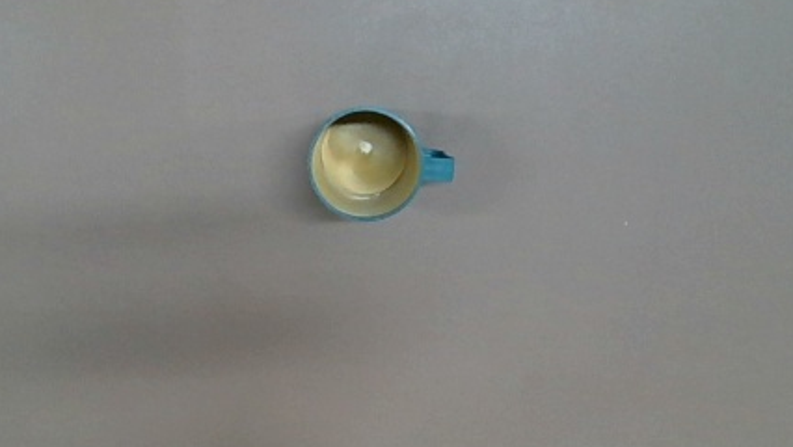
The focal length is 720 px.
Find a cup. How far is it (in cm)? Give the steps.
Position in the image: (365, 164)
Endpoints: (317, 195), (416, 135)
Size in the image = √((416 − 317)² + (195 − 135)²) = 116 px
Real size ≈ 9.2 cm
Distance = focal length × real size ÷ size in the image = 720 × 9.2 ÷ 116 = 57.1 cm
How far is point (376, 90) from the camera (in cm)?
59.5
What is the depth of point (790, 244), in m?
0.612
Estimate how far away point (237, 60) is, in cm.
59.2
